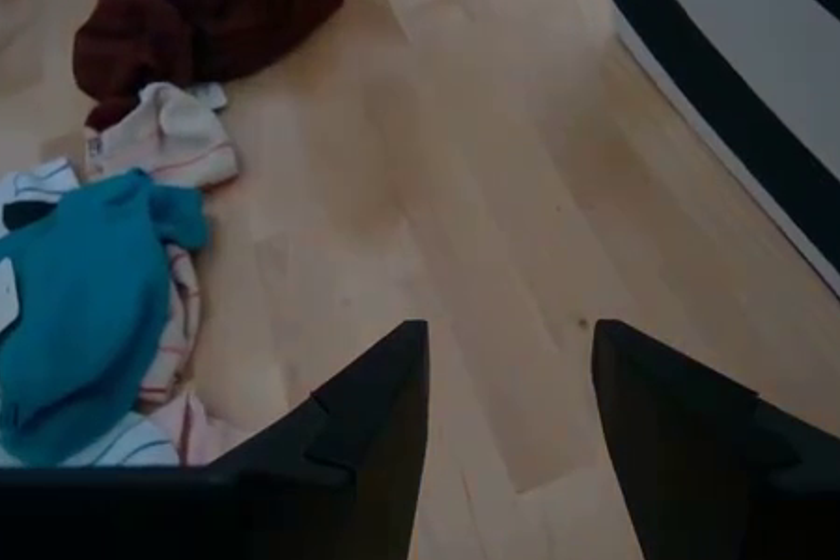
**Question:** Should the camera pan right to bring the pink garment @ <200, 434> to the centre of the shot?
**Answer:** no

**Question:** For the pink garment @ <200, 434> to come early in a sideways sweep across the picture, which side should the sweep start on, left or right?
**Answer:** left

